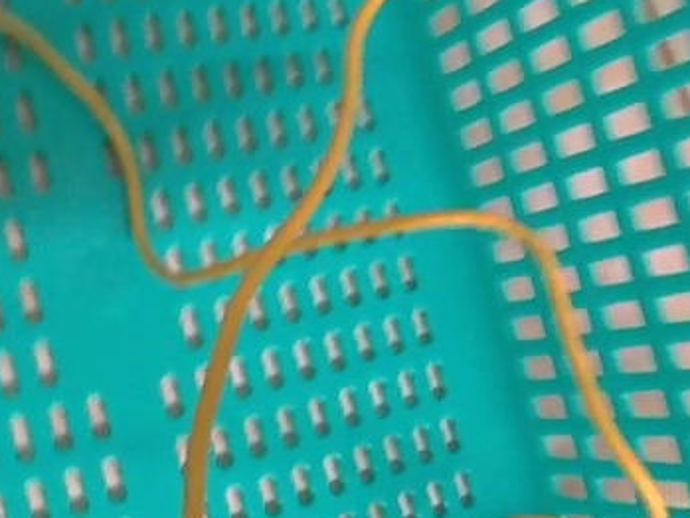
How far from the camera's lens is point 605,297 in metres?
0.191

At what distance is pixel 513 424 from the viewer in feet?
0.701

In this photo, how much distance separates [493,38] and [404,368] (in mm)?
87

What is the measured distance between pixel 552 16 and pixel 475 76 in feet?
0.081

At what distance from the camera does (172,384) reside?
0.610 ft

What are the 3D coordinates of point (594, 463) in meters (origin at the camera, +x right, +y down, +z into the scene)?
(0.061, 0.051, 0.201)

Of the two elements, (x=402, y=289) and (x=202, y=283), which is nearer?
(x=202, y=283)

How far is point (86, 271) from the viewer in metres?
0.180

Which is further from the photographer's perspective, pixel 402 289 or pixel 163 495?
pixel 402 289

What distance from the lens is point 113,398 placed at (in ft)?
0.586

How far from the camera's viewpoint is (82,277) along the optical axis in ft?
0.588

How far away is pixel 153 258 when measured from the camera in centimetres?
18.5

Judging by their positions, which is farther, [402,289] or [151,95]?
[402,289]

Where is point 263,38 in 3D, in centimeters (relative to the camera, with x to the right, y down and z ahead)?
(-2.2, -5.9, 20.7)

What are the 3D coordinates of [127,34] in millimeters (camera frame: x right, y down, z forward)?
(-55, -57, 192)

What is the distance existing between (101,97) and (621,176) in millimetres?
122

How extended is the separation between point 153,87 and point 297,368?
80 mm

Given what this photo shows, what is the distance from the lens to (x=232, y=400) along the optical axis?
0.191 meters

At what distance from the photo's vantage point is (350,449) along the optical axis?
0.201 metres

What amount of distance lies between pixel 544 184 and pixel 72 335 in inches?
4.73
